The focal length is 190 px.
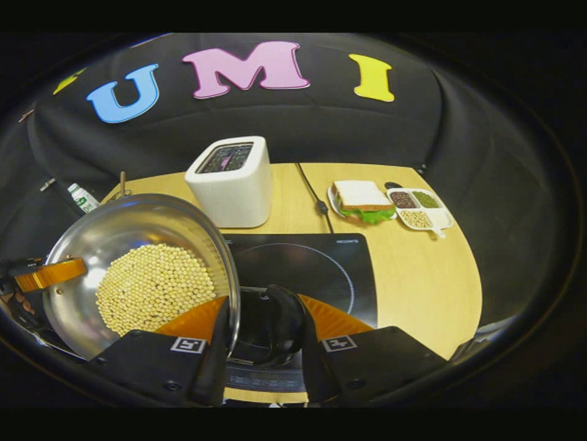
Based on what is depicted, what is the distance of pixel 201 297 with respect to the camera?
15.2cm

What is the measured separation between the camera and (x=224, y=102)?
412 millimetres

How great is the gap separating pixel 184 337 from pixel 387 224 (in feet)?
1.26

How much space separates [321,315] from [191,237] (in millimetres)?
156

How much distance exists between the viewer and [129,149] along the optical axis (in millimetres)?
463

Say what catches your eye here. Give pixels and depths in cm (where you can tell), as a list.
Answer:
- divided dish (419, 208)
- sandwich plate (361, 199): 34.2 cm
- white toaster (235, 180): 24.4 cm
- black induction cooktop (309, 263): 24.9 cm
- pot (137, 245): 17.6 cm

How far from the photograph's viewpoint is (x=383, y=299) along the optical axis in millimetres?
235

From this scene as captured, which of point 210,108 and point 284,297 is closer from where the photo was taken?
point 284,297

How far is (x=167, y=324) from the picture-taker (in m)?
0.07

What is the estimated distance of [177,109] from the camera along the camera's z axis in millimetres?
389

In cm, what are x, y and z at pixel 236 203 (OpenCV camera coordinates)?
(-9.0, -3.1, 28.5)

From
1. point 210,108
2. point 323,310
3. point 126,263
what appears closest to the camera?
point 323,310

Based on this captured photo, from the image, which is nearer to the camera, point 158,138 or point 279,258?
point 279,258

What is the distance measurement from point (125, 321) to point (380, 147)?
32.27 inches

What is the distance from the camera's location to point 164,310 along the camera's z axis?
0.13 m

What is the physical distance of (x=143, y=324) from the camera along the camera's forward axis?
0.361ft

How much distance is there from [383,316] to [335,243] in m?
0.15

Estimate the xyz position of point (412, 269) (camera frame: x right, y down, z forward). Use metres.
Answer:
(0.231, 0.094, 0.274)
